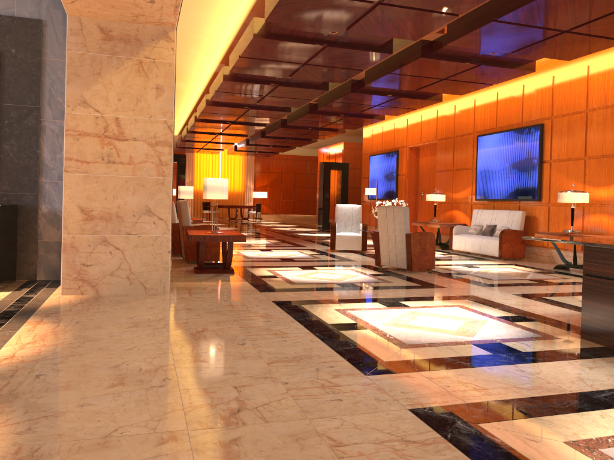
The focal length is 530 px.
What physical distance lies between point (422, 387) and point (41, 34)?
18.6 feet

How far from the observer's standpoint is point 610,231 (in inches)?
334

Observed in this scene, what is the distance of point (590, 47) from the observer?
7.50 m

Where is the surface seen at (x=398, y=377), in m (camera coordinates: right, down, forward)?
(0.52, 0.96, 3.02)

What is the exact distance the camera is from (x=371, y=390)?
279 centimetres

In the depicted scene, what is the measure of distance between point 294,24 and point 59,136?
10.5 ft

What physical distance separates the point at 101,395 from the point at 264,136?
1709 centimetres

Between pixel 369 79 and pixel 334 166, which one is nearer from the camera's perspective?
pixel 369 79

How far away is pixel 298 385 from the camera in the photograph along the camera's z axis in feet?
9.31

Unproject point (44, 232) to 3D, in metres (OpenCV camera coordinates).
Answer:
(-3.03, 0.28, 6.11)

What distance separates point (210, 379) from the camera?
2.89m

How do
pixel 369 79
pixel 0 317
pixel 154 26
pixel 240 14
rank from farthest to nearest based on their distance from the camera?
1. pixel 369 79
2. pixel 240 14
3. pixel 154 26
4. pixel 0 317

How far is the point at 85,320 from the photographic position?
13.7 ft

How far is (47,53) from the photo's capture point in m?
6.09

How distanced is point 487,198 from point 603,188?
2.97 meters

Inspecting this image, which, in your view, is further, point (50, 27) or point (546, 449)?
point (50, 27)

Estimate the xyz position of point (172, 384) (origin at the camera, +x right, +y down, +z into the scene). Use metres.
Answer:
(-0.71, 0.92, 2.79)

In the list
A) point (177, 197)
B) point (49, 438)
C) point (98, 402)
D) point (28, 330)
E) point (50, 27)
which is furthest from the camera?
point (177, 197)

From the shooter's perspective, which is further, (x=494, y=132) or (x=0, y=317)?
(x=494, y=132)

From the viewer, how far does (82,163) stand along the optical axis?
5229mm

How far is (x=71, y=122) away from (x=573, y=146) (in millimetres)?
8049

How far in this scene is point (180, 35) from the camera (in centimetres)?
1036

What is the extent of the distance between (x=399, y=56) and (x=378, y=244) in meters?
3.28
